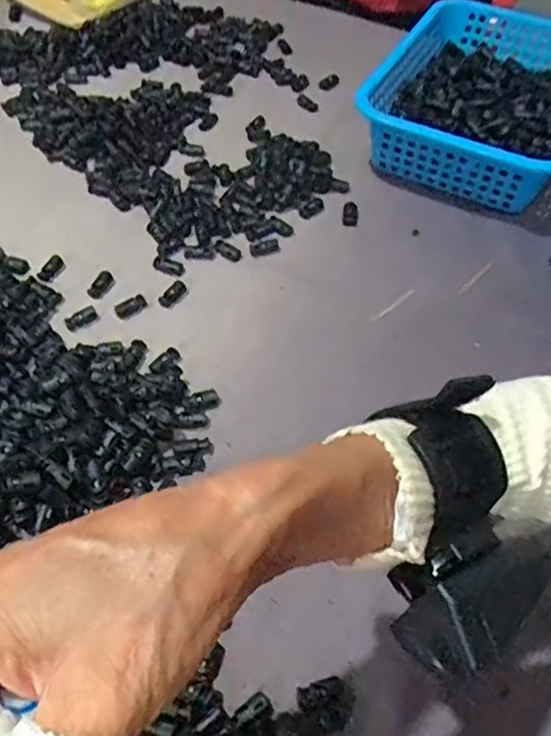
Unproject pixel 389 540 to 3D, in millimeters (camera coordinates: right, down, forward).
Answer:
(42, 64, 235)

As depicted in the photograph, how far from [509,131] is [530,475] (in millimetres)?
501

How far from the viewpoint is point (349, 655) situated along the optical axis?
0.386m

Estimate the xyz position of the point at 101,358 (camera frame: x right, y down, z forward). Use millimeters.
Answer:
(-138, -8, 500)

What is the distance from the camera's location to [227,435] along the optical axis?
476 millimetres

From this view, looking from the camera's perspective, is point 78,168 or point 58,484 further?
point 78,168

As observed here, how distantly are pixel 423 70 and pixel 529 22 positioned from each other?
0.140 metres

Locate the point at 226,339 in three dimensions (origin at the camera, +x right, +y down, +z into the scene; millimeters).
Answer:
(-41, -24, 532)

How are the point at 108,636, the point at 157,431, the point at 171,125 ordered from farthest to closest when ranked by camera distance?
1. the point at 171,125
2. the point at 157,431
3. the point at 108,636

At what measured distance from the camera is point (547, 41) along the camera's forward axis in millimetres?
714

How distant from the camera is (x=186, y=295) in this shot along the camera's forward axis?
0.565 metres

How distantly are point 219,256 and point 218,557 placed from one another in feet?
1.491

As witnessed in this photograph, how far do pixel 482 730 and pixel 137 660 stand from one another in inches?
11.69

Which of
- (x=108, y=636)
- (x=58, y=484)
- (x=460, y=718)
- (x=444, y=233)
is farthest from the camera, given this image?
(x=444, y=233)

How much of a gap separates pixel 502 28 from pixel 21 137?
1.894 feet

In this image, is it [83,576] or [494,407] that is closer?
[83,576]

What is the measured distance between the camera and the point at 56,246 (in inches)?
23.43

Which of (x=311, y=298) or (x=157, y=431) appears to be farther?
(x=311, y=298)

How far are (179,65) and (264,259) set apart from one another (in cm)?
37.7

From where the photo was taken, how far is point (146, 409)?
47.2 cm

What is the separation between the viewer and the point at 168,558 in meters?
0.164

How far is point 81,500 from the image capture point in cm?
40.9

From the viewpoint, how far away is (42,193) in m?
0.646
